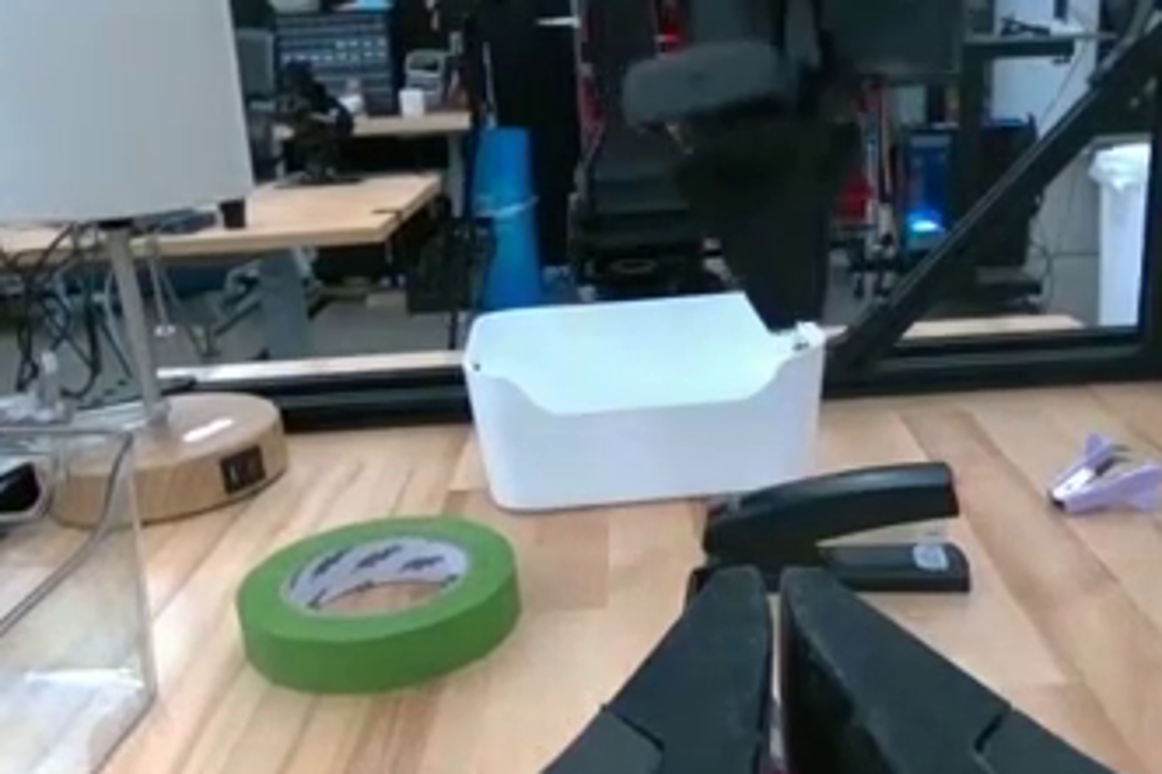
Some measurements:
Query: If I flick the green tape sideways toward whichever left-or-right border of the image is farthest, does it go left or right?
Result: Right.
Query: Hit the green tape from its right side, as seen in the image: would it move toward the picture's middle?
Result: No.
